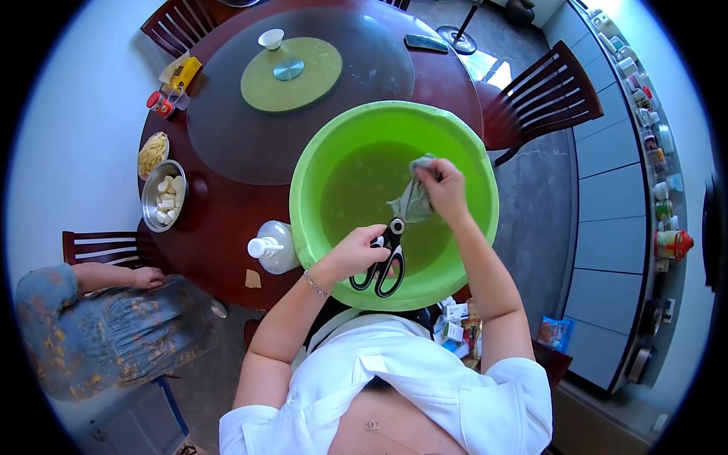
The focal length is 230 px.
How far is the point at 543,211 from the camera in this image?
1.473 m

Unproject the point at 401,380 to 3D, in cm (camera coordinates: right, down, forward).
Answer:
(3.5, 14.5, 19.3)

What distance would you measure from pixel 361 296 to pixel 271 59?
77.0cm

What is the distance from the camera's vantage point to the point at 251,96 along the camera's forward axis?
0.570 metres

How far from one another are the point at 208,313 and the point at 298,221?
3.090ft

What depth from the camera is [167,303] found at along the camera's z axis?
23.83 inches

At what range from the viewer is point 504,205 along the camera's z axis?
143.8cm

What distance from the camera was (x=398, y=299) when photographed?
0.396m

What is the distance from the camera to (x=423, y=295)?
15.62 inches

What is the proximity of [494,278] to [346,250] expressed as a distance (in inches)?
9.20

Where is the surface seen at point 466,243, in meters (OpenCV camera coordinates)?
(0.159, 0.018, 0.346)

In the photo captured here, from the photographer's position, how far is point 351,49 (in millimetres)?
593

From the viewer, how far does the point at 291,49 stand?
581 mm

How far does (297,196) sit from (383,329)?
0.896ft

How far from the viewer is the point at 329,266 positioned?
0.302 meters

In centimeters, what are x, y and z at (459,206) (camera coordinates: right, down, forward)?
(14.7, -4.0, 34.6)

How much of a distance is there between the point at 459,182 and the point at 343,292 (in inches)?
10.36
